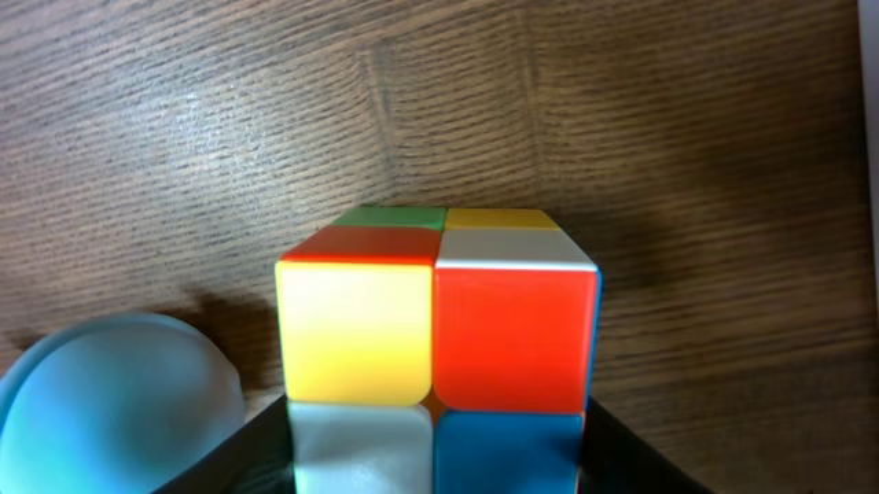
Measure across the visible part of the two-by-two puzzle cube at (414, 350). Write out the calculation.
True size: about 5.0 cm
Opposite edges: (282, 350), (592, 350)
Size in pixels = 592 - 282 = 310 px
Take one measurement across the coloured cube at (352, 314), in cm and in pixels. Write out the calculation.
True size: about 2.4 cm
Opposite edges: (279, 312), (430, 317)
Size in pixels = sqrt((430 - 279)^2 + (317 - 312)^2) = 151 px
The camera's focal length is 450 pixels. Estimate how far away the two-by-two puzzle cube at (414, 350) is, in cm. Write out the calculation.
Depth = focal length * true size / size in pixels = 450 * 5.0 / 310 = 7.3 cm
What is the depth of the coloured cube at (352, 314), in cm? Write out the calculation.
Depth = focal length * true size / size in pixels = 450 * 2.4 / 151 = 7.2 cm
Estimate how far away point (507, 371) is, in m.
0.07
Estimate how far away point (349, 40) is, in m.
0.11
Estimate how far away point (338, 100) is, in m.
0.11
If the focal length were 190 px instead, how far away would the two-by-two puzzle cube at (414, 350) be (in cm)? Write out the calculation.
Depth = focal length * true size / size in pixels = 190 * 5.0 / 310 = 3.1 cm
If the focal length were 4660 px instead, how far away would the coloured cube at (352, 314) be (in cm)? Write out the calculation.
Depth = focal length * true size / size in pixels = 4660 * 2.4 / 151 = 74.1 cm
